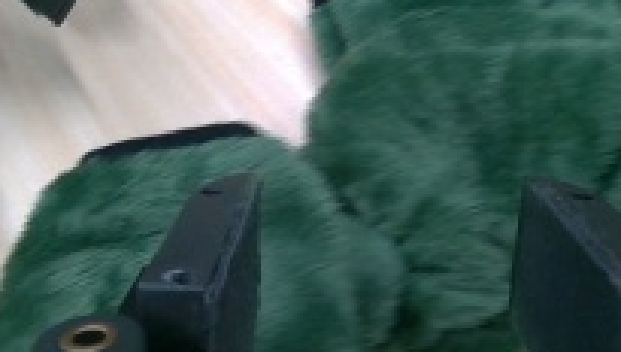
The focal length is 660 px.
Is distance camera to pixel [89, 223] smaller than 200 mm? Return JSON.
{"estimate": true}
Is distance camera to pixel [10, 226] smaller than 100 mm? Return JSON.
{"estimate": false}
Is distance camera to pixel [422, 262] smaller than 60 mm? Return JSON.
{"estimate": false}
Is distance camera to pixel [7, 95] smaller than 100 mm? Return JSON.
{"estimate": false}
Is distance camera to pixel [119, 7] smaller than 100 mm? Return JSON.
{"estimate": false}
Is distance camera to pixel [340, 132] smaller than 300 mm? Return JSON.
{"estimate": true}
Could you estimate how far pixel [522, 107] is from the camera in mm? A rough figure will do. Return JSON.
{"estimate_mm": 152}
